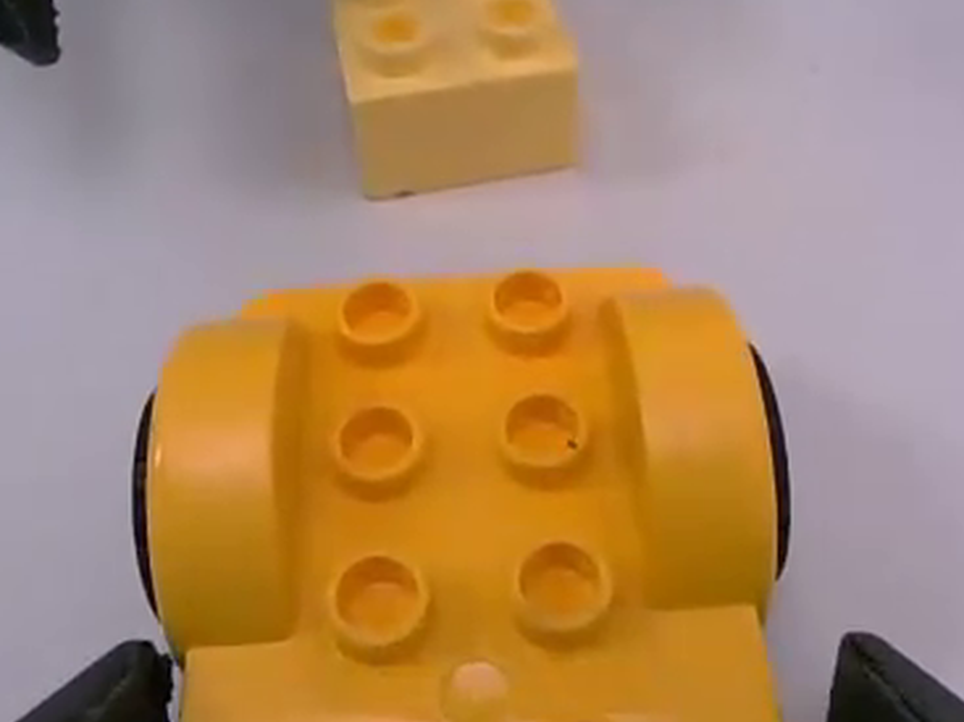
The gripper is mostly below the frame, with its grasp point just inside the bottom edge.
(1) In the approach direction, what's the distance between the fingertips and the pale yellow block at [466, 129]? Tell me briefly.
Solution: It's 2.9 inches.
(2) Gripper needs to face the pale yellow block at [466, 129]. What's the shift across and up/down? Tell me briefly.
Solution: That's 0.2 inches left and 1.3 inches up.
